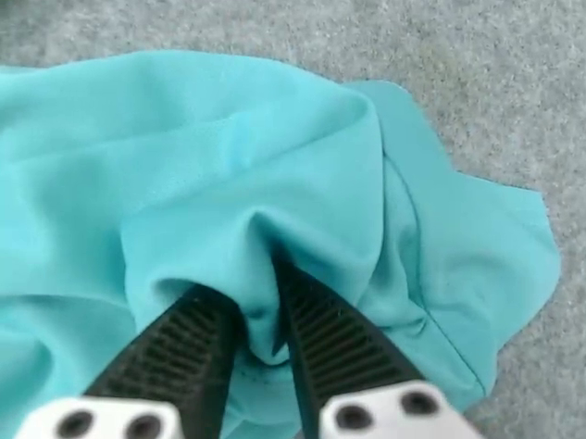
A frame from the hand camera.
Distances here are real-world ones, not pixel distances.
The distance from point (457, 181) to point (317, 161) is 58 mm.
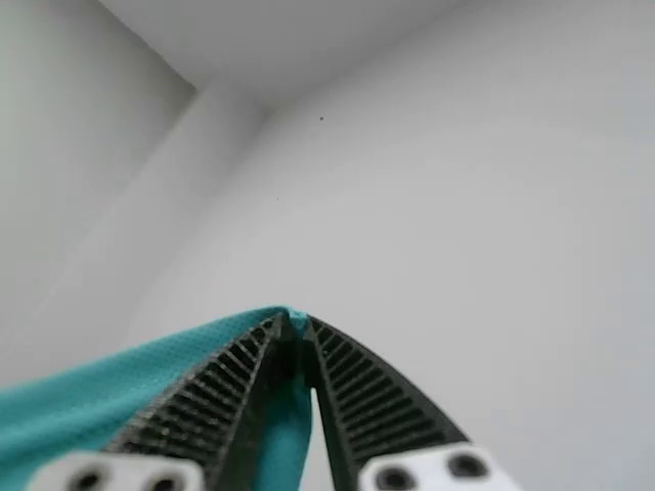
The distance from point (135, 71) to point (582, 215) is 1043 mm.
